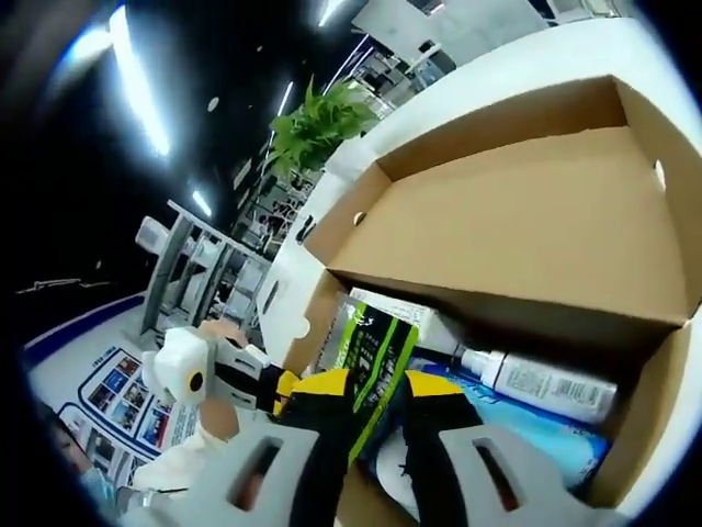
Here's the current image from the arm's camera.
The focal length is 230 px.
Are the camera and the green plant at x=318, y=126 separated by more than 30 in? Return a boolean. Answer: False
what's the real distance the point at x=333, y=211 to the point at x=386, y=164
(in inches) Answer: 4
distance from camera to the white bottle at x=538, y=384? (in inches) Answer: 4
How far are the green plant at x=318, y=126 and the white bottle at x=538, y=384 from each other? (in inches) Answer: 26
